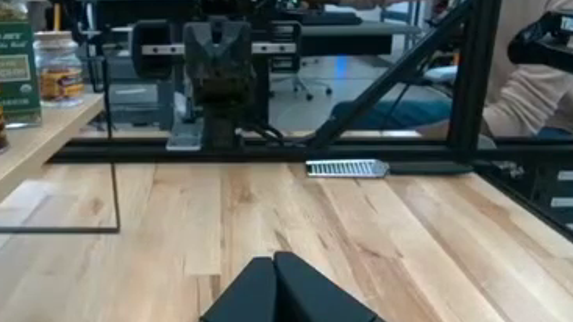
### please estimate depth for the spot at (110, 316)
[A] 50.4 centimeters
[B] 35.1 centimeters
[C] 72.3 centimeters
B

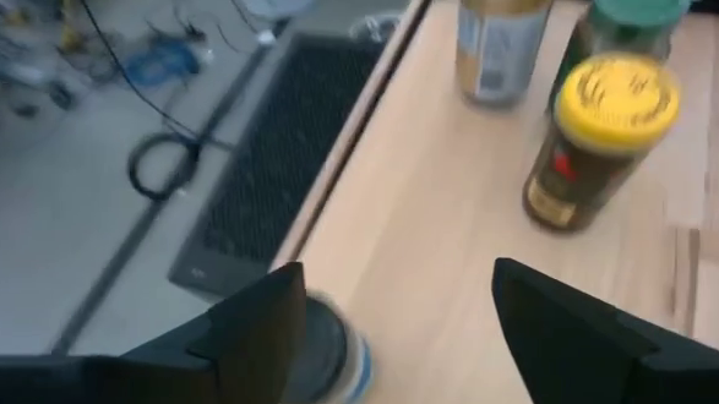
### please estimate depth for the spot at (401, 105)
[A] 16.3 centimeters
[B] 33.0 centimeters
B

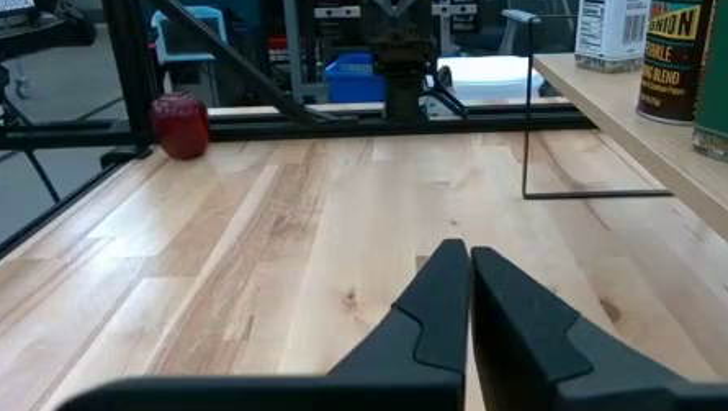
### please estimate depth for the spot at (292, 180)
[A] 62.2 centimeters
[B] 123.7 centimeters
A

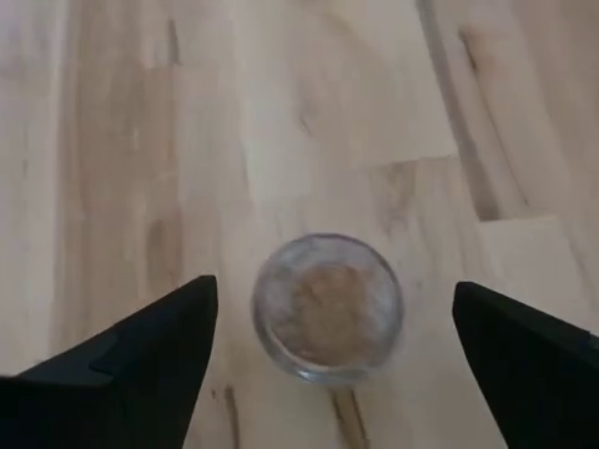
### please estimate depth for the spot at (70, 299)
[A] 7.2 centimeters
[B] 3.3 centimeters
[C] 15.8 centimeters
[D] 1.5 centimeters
C

